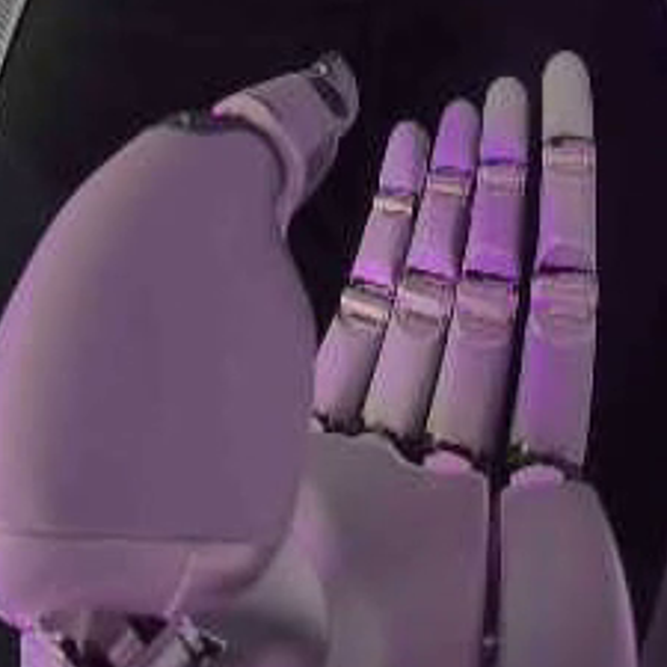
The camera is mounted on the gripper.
Looking through the camera, the point at (x=128, y=54) is about 75.2 centimetres away.
Relative to the camera, the point at (x=42, y=170) is deeper than the point at (x=280, y=7) by 20.0 centimetres.
The z-distance from the camera to the point at (x=117, y=140) is 74.1 centimetres.
In this image, the depth of the point at (x=75, y=13) is roughly 84.7 centimetres.
The range from the camera to the point at (x=1, y=167) is 91.2 centimetres.
